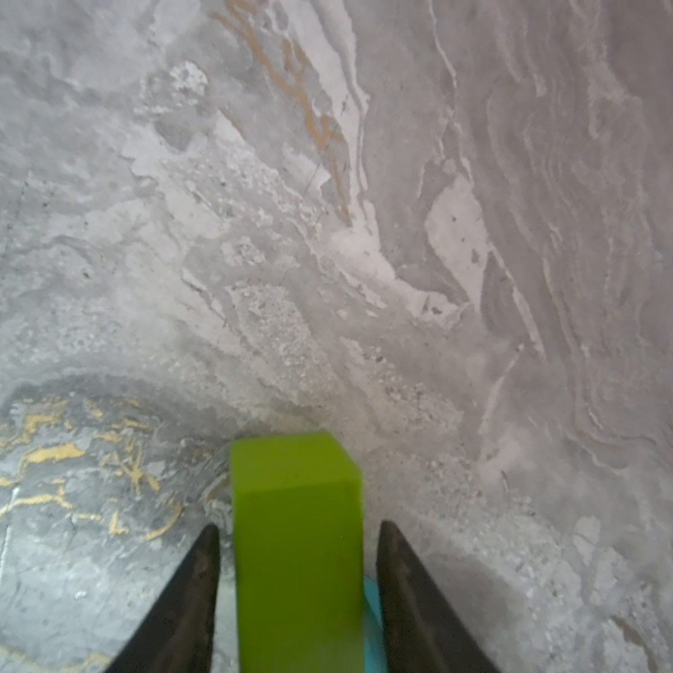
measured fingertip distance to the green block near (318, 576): 1.7 cm
